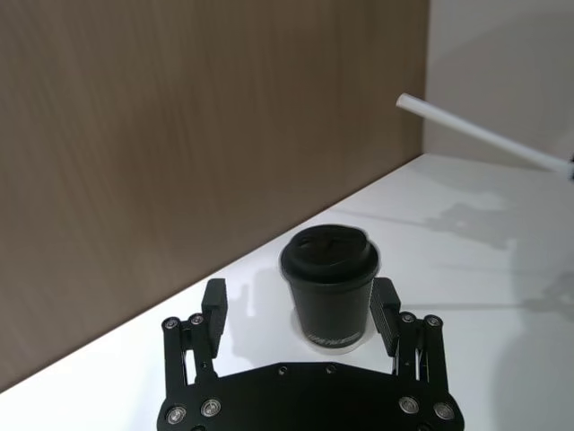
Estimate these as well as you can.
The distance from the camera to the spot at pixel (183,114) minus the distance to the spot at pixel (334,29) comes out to -12.8 centimetres.
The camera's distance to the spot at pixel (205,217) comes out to 44.9 centimetres.
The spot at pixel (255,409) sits 10.3 centimetres from the camera.
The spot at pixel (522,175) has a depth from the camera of 64.6 centimetres.
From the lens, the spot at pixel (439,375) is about 12.6 centimetres away.
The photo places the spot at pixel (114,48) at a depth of 32.6 centimetres.
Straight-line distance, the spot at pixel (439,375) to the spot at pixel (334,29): 51.6 centimetres.
